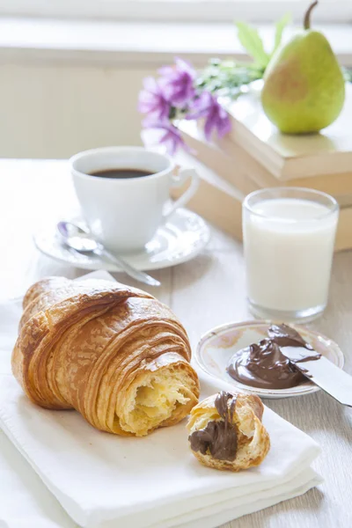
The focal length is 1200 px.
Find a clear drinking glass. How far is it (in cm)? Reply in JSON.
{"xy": [289, 251], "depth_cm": 86.4}
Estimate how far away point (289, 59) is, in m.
0.969
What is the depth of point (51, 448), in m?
0.697
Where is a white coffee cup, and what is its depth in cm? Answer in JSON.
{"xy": [128, 196], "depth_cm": 94.0}
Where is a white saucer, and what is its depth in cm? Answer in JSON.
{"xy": [154, 254], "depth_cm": 96.2}
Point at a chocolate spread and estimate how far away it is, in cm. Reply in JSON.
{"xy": [272, 360], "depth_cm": 76.7}
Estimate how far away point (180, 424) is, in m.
0.718
